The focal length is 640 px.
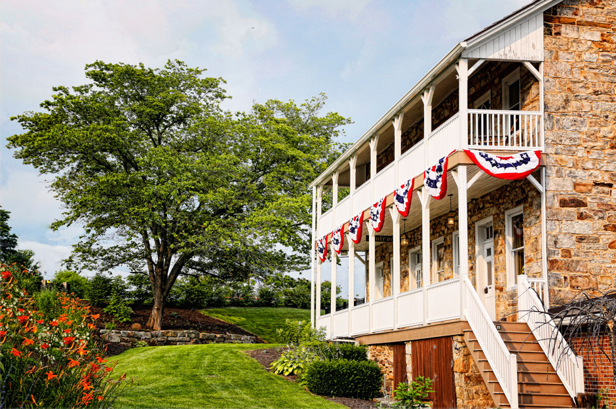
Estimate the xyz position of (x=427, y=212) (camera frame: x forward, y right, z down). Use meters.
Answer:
(14.03, 2.64, 0.17)

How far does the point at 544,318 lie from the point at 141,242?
21.3 meters

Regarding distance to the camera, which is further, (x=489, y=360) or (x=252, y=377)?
(x=252, y=377)

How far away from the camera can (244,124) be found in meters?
28.0

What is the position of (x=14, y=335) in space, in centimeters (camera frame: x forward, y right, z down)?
(779, -359, 160)

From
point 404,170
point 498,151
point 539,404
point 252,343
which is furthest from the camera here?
point 252,343

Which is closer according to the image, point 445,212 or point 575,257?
point 575,257

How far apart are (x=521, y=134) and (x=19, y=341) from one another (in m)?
10.3

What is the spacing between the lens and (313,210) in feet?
76.6

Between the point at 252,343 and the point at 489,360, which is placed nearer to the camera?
the point at 489,360

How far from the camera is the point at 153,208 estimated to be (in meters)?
26.4

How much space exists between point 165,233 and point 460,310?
18.6 metres

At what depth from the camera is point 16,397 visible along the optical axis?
23.4 feet

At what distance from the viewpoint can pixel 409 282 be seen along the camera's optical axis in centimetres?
2014

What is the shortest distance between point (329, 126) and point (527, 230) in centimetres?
1749

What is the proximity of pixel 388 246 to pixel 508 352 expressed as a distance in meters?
11.6

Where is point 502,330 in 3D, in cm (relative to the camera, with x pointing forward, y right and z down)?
(1227, 376, 243)

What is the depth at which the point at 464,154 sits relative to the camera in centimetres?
1262

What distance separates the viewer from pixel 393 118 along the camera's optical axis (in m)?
16.3

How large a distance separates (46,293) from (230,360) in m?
7.11

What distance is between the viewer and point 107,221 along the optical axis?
88.6 ft

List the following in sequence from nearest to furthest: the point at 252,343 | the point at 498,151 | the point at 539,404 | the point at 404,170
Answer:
1. the point at 539,404
2. the point at 498,151
3. the point at 404,170
4. the point at 252,343

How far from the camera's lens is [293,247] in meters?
26.5
